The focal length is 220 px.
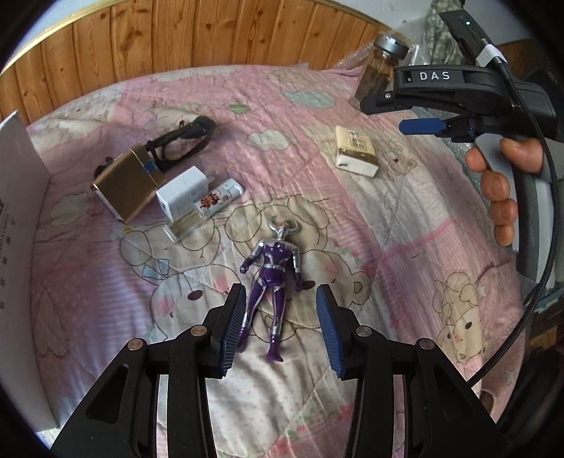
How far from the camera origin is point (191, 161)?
0.208m

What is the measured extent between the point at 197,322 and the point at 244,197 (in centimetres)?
11.7

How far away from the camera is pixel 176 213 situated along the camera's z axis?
166mm

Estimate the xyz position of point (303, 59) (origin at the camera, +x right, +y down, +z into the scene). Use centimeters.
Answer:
(6.2, -45.2, 43.1)

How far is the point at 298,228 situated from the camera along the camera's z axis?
18.9 cm

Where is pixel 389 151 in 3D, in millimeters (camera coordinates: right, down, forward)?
(177, -132, 302)

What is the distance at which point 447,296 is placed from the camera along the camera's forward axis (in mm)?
178

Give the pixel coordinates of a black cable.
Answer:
(192, 130)

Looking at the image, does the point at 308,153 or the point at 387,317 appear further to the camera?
the point at 308,153

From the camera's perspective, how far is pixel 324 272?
0.175 meters

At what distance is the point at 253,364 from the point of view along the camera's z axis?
12.9 centimetres

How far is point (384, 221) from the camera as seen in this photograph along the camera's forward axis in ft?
0.723

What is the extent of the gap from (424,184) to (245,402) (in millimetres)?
354

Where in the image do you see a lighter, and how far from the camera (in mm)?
[220,199], 183 mm

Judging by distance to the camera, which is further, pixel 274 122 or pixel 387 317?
pixel 274 122

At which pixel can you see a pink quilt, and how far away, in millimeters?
(405, 247), 208 millimeters

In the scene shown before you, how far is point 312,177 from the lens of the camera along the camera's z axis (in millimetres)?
230

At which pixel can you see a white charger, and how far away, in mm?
[183, 192], 159 mm

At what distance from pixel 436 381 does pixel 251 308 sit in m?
0.124

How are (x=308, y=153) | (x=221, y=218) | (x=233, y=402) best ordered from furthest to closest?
(x=308, y=153) > (x=221, y=218) > (x=233, y=402)

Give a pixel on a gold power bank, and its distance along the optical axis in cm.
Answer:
(127, 180), 13.4 cm

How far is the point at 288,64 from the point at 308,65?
0.198 feet
